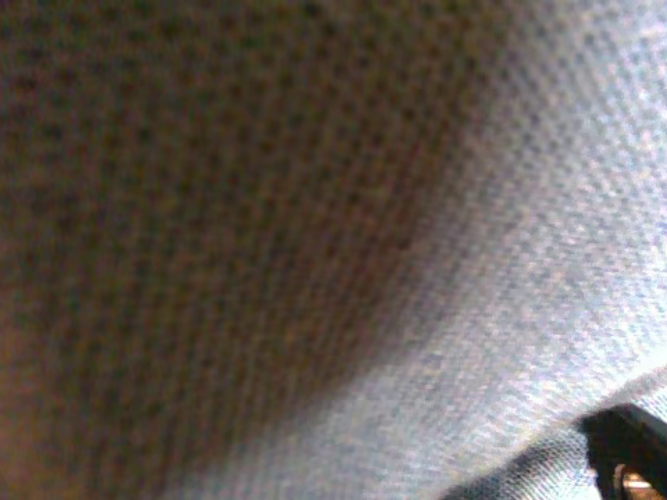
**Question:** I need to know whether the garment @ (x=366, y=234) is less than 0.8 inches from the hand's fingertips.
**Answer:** No.

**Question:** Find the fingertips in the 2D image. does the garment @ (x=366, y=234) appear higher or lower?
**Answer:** Higher.

